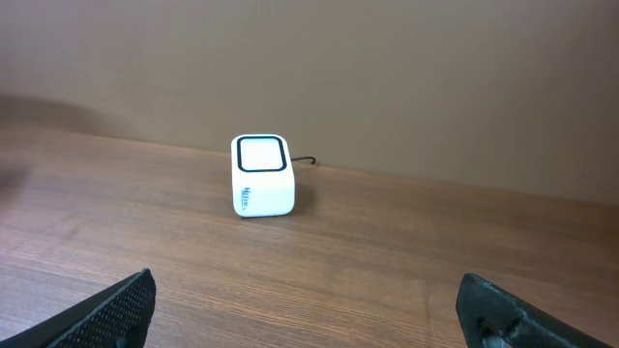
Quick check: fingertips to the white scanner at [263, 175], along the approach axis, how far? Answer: 0.334 meters
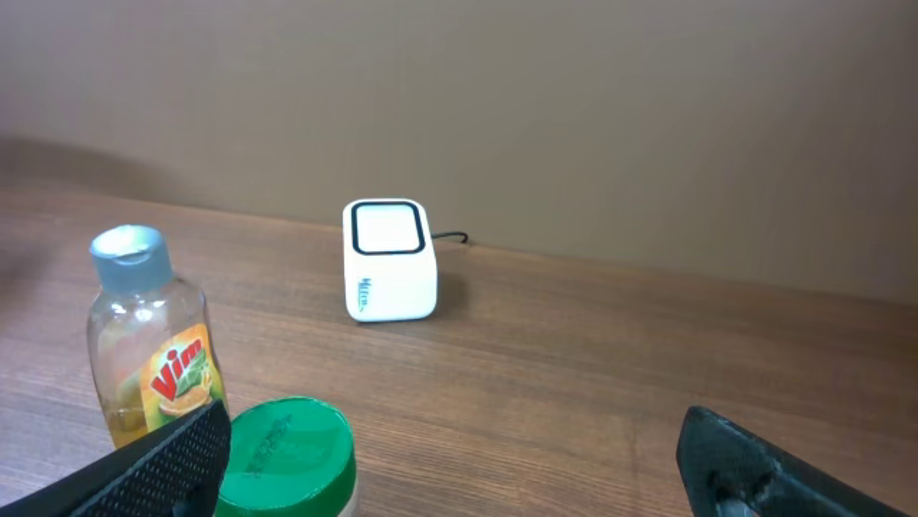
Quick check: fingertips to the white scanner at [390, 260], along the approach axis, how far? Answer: 0.333 meters
